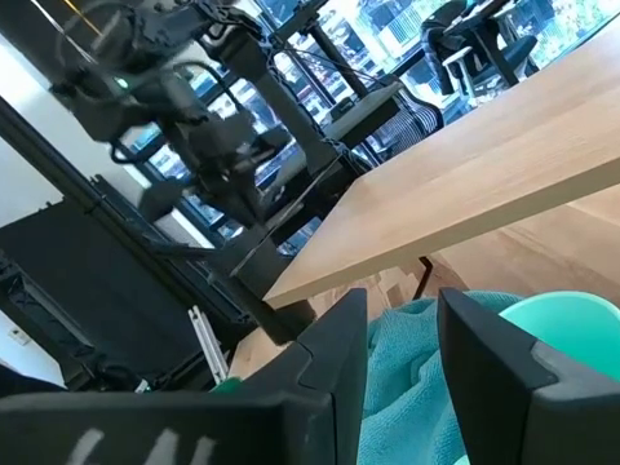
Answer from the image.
> If I wanted my jaws lined up with the mug at (566,328), how far would I slide sideways? Tell me briefly.
From here, 96 millimeters right.
> If the gripper moves 50 millimeters in the direction it points, is it still short of the mug at (566,328), or not? (yes/no)
Yes
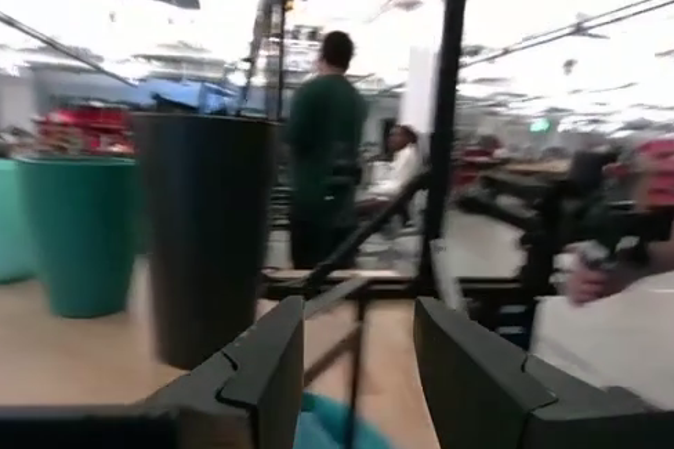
> If I wanted my jaws lined up with the black cup, how far would I slide sideways? Tell me briefly.
From here, 68 millimeters left.
> If the gripper moves 200 millimeters in the direction it points, is it still short of the black cup, or not? (yes/no)
No
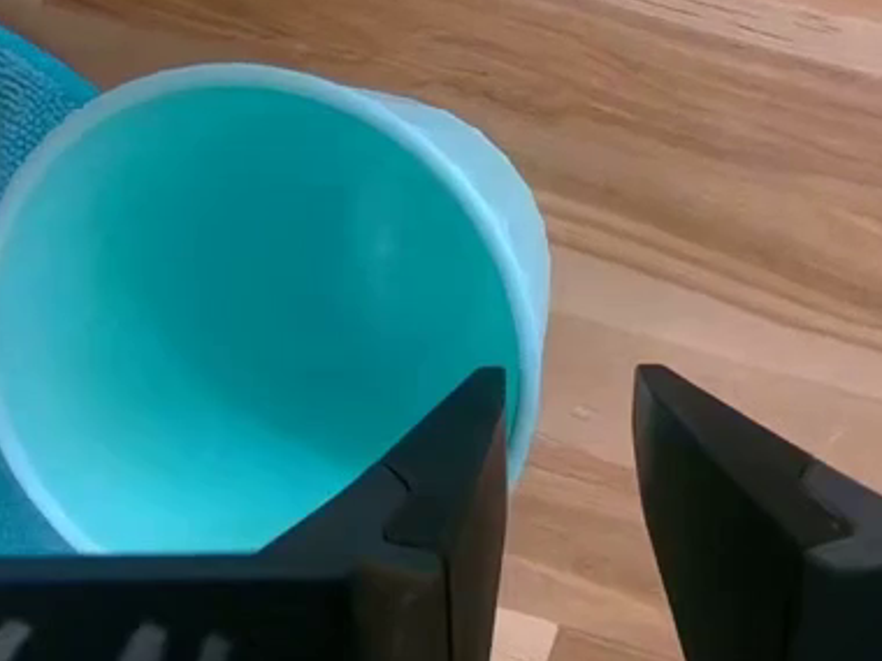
> If I wanted my jaws lined up with the mint mug at (251,302), how far would I slide sideways? Tell me briefly.
From here, 67 millimeters left.
> If the gripper moves 80 millimeters in the direction it points, is it still short of the mint mug at (251,302), or not? (yes/no)
No
